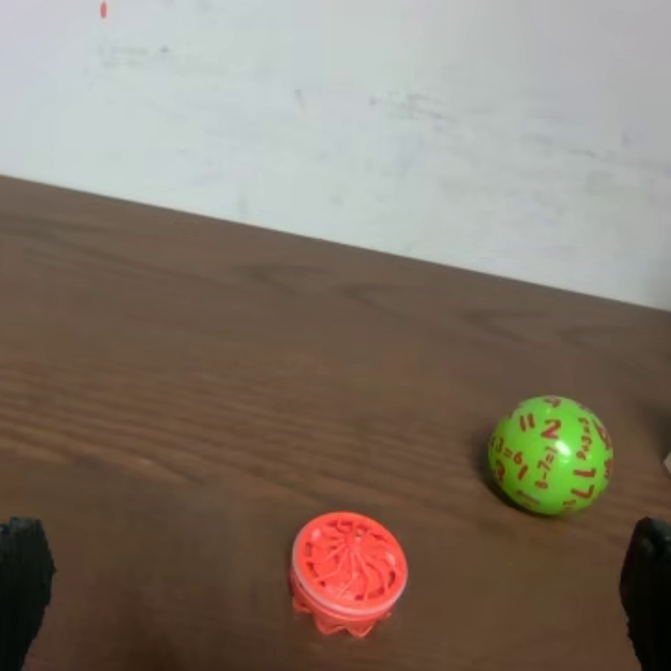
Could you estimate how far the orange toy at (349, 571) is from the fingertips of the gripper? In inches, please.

The distance from the fingertips to the orange toy at (349, 571) is 7.1 inches.

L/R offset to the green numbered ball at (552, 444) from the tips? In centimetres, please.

For the fingers to line up with the green numbered ball at (552, 444), the hand should shift 11.8 centimetres to the right.

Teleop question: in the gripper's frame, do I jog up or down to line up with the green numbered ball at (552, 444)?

To aim directly at the green numbered ball at (552, 444), the end effector must shift, in its own frame, down.

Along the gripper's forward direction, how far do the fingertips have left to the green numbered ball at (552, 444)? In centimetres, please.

Moving straight along its axis, the tool tip reaches the level of the green numbered ball at (552, 444) after 18.9 centimetres.

